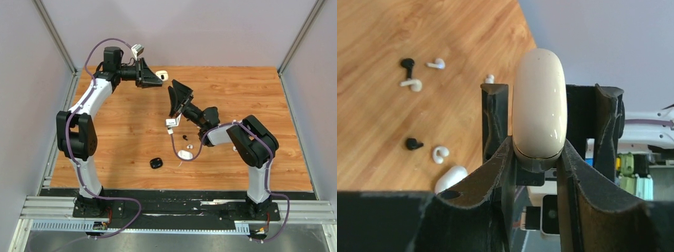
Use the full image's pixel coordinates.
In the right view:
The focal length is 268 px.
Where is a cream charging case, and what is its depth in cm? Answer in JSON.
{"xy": [538, 100], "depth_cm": 10.1}
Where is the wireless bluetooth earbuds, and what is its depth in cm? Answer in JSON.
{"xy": [412, 85], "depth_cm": 39.0}
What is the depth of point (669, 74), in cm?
83.8
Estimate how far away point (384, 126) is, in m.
0.349
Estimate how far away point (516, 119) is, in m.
0.103
